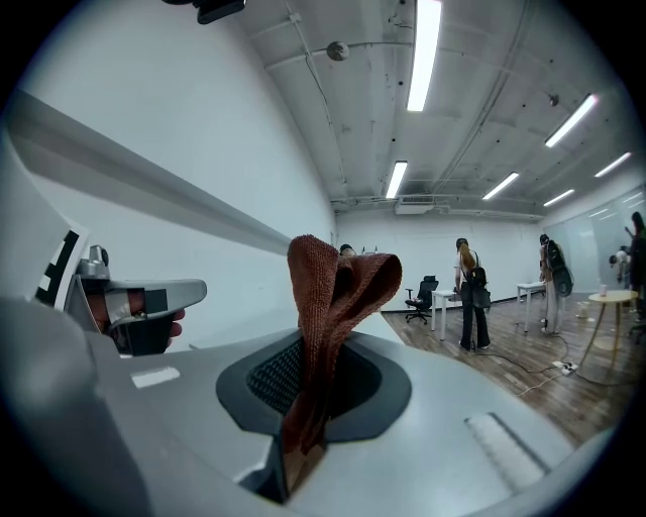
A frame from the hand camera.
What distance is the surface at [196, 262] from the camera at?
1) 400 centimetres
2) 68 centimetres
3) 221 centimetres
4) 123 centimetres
2
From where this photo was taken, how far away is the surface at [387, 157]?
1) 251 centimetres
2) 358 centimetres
1
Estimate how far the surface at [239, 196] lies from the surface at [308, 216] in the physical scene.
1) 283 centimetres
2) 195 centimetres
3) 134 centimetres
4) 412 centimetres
3
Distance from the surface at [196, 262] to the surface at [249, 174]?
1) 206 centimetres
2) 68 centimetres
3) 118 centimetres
2
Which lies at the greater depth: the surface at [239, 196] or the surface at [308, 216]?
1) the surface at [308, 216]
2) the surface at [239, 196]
1
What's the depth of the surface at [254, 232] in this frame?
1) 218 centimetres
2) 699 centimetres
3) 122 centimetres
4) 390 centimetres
3
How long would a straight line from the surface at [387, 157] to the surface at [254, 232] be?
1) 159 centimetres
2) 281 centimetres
2
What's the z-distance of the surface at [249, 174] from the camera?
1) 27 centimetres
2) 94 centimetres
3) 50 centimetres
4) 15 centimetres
2
